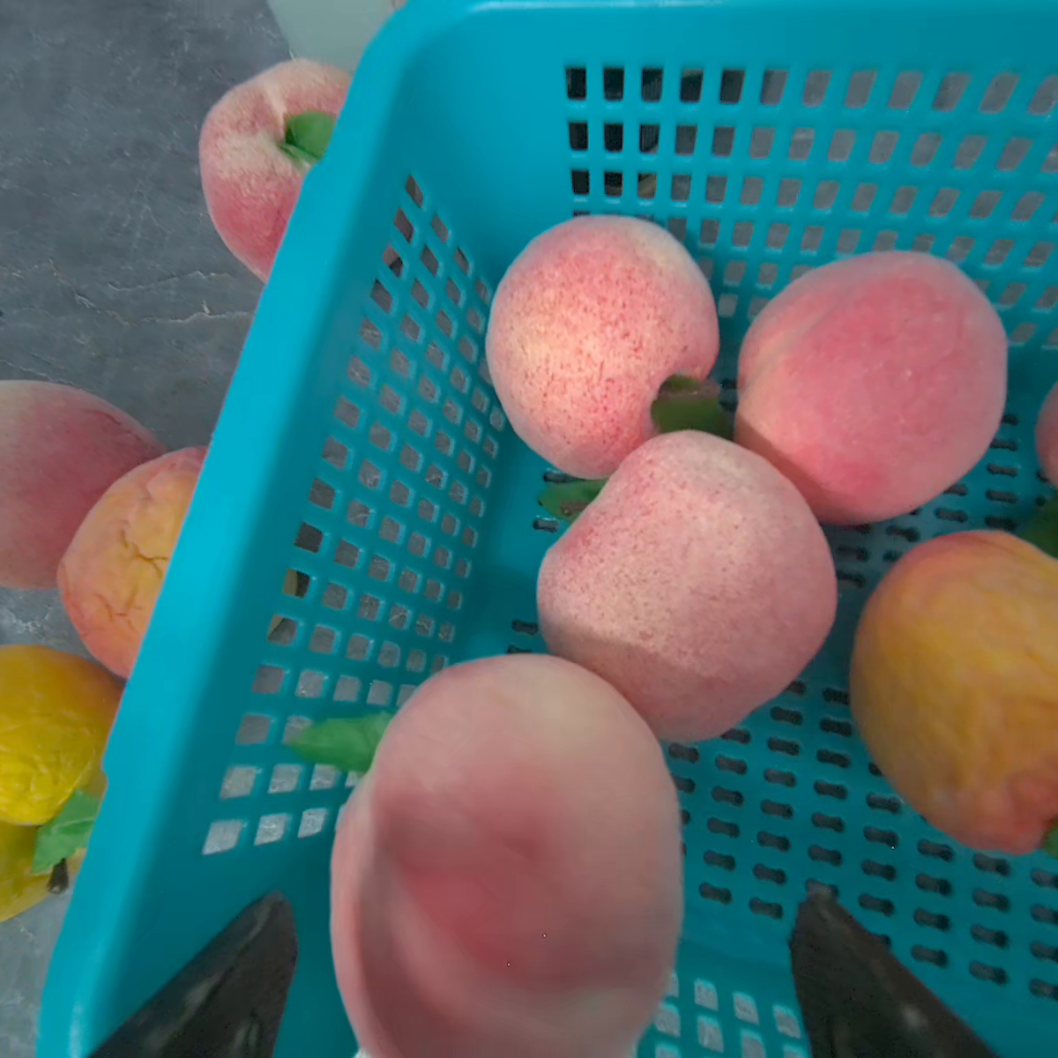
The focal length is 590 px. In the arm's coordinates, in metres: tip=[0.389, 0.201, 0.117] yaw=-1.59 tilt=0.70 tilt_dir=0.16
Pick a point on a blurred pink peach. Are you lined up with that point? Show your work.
Blurred pink peach: pixel (509, 853)
Going straight down, the gripper lands at: (552, 851)
Gap right in the picture ≈ -0.008 m
Gap up in the picture ≈ 0.000 m
Picture right, in the arm's axes = (cos(yaw), sin(yaw)) = (cos(-1.59), sin(-1.59)) = (-0.019, -1.000)
Picture up, in the arm's axes = (-sin(yaw), cos(yaw)) = (1.000, -0.019)
Move = gap right · picture right + gap up · picture up = -0.008 · (-0.019, -1.000) + 0.000 · (1.000, -0.019) = (0.000, 0.008) m
Goal = tip + move = (0.389, 0.201) + (0.000, 0.008) = (0.389, 0.209) m
Distance to move = √(0.000² + 0.008²) = 0.008 m
Lined up (within 0.02 m)? 0.008 < 0.02, so yes
